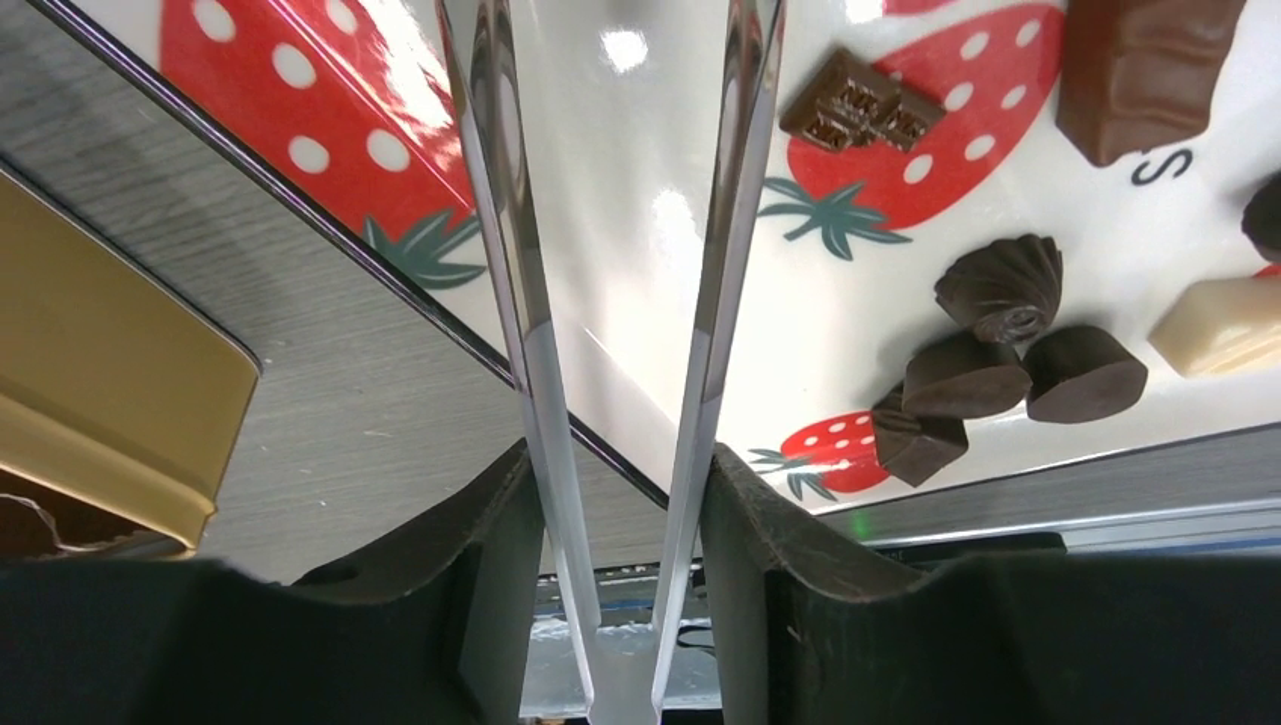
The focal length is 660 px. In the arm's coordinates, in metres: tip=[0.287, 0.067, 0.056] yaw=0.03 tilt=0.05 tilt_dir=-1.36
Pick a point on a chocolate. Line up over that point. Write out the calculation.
Chocolate: pixel (1145, 46)
Spot straight below the gripper: (619, 301)
Error right in the picture ≈ 0.086 m
Error up in the picture ≈ 0.078 m
Picture right, in the arm's axes = (cos(yaw), sin(yaw)) = (cos(0.03), sin(0.03)) = (1.000, 0.030)
Picture up, in the arm's axes = (-sin(yaw), cos(yaw)) = (-0.030, 1.000)
Move = error right × picture right + error up × picture up = 0.086 × (1.000, 0.030) + 0.078 × (-0.030, 1.000) = (0.084, 0.081) m
Goal = tip + move = (0.287, 0.067) + (0.084, 0.081) = (0.371, 0.148) m
Distance to move = √(0.084² + 0.081²) = 0.117 m
Lined up before the move (within 0.02 m)? 0.117 ≥ 0.02, so no
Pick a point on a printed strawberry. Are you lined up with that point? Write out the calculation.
Printed strawberry: pixel (825, 456)
Spot straight below the gripper: (619, 301)
Error right in the picture ≈ 0.078 m
Error up in the picture ≈ -0.091 m
Picture right, in the arm's axes = (cos(yaw), sin(yaw)) = (cos(0.03), sin(0.03)) = (1.000, 0.030)
Picture up, in the arm's axes = (-sin(yaw), cos(yaw)) = (-0.030, 1.000)
Move = error right × picture right + error up × picture up = 0.078 × (1.000, 0.030) + (-0.091) × (-0.030, 1.000) = (0.081, -0.089) m
Goal = tip + move = (0.287, 0.067) + (0.081, -0.089) = (0.368, -0.022) m
Distance to move = √(0.081² + (-0.089)²) = 0.120 m
Lined up (within 0.02 m)? 0.120 ≥ 0.02, so no
